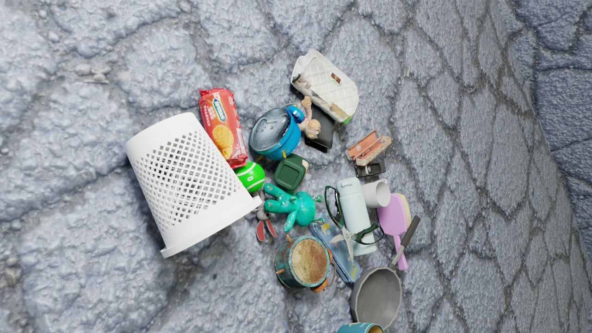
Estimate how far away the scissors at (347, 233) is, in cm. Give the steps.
Edge pixels: (324, 189), (382, 238)
Real span across the view ≈ 19.1 cm
Span in the image = √((382 − 324)² + (238 − 189)²) = 76 px
Focal length ≈ 420 px
Distance = focal length × real span / span in the image = 420 × 19.1 / 76 = 105.6 cm
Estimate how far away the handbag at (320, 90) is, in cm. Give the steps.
Edge pixels: (296, 61), (355, 109)
Real span across the view ≈ 20.5 cm
Span in the image = √((355 − 296)² + (109 − 61)²) = 76 px
Distance = focal length × real span / span in the image = 420 × 20.5 / 76 = 113.3 cm
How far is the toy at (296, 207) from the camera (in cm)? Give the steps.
Edge pixels: (264, 201), (321, 201)
Real span across the view ≈ 13.3 cm
Span in the image = 321 − 264 = 57 px
Distance = focal length × real span / span in the image = 420 × 13.3 / 57 = 98.0 cm
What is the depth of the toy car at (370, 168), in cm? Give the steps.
Edge pixels: (355, 172), (385, 165)
Real span across the view ≈ 8.8 cm
Span in the image = √((385 − 355)² + (172 − 165)²) = 31 px
Distance = focal length × real span / span in the image = 420 × 8.8 / 31 = 119.2 cm
